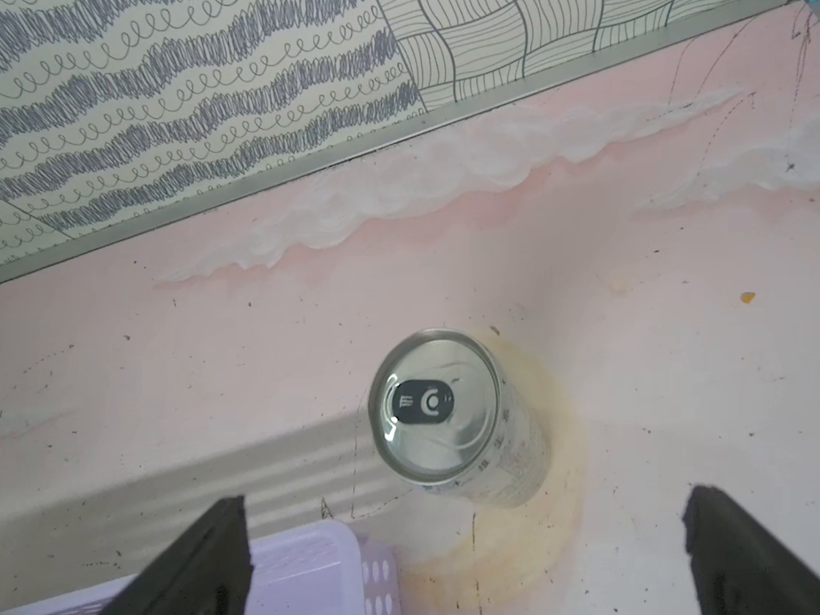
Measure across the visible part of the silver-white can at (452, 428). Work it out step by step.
Physical size ~ 5.3 cm
Opposite edges: (392, 468), (514, 388)
Apparent size = sqrt((514 - 392)**2 + (468 - 388)**2) = 146 px
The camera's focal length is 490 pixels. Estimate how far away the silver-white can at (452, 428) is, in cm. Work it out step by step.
Depth = focal length * physical size / apparent size = 490 * 5.3 / 146 = 17.8 cm
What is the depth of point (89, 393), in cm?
42.0
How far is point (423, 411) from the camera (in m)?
0.19
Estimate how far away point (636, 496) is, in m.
0.28
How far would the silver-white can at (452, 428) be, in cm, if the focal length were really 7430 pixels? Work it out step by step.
Depth = focal length * physical size / apparent size = 7430 * 5.3 / 146 = 269.7 cm
